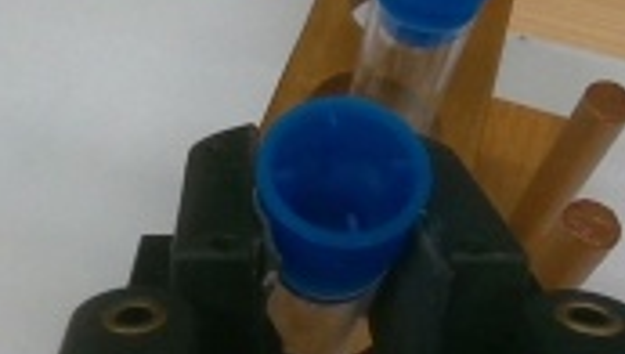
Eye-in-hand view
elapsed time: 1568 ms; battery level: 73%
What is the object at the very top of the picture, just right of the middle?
It is a clear tube with a blue cap.
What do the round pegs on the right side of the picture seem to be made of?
Wood
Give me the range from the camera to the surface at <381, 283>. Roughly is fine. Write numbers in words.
four inches
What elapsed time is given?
The elapsed time given is 1568 ms.
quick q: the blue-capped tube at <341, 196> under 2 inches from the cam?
no
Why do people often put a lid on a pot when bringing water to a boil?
The lid traps heat, so the water boils faster.
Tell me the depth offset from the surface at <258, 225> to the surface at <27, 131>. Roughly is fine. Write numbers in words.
six inches
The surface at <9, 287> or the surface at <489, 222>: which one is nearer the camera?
the surface at <489, 222>
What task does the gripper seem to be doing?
Handling a capped tube at a rack
